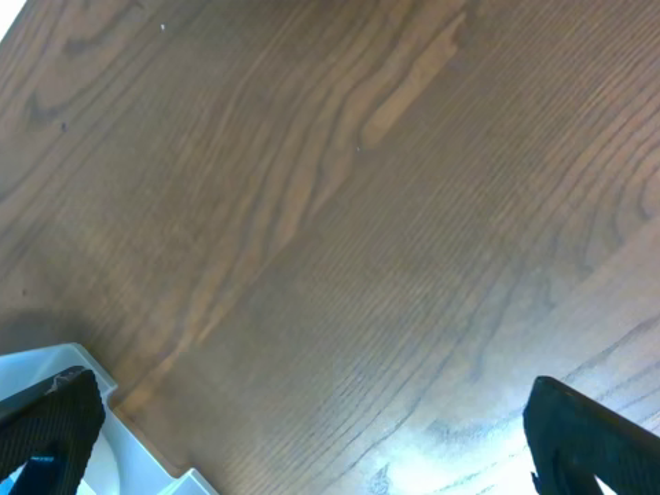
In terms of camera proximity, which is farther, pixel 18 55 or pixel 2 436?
pixel 18 55

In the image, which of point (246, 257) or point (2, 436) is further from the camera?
point (246, 257)

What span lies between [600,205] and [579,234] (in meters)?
0.024

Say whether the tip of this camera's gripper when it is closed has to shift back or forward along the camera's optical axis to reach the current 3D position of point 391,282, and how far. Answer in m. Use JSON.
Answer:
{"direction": "forward", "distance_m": 0.259}

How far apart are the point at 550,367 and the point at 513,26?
0.819 ft

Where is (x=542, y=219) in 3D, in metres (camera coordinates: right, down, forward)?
(0.153, -0.020, 0.330)

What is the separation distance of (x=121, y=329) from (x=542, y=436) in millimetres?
397

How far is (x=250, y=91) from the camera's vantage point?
0.371m

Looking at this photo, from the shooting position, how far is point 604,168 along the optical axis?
32.0 centimetres

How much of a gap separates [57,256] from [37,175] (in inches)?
3.23

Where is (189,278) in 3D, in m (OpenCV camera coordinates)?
(-0.125, 0.027, 0.390)

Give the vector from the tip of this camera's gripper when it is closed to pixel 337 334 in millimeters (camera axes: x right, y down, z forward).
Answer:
(11, 36, 270)

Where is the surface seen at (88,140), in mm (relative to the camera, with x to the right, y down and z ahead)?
(-227, -100, 406)

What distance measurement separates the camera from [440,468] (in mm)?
352

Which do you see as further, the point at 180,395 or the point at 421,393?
the point at 180,395

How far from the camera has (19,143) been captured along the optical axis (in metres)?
0.422

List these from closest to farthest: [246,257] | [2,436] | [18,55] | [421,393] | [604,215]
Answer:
[2,436]
[604,215]
[421,393]
[246,257]
[18,55]

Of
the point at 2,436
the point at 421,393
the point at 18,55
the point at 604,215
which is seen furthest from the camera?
the point at 18,55

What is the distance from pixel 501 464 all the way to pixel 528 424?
29.1 centimetres

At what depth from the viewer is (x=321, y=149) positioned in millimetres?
361

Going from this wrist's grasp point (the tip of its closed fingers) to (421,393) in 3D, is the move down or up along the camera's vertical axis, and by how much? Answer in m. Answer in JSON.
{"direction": "down", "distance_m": 0.080}

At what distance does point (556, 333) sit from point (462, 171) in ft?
0.447

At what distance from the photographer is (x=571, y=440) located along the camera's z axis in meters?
0.081

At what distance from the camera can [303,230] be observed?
1.203 ft

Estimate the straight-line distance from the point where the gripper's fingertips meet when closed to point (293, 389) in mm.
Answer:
294

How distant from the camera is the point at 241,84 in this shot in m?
0.372

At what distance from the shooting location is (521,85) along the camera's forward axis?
329 millimetres
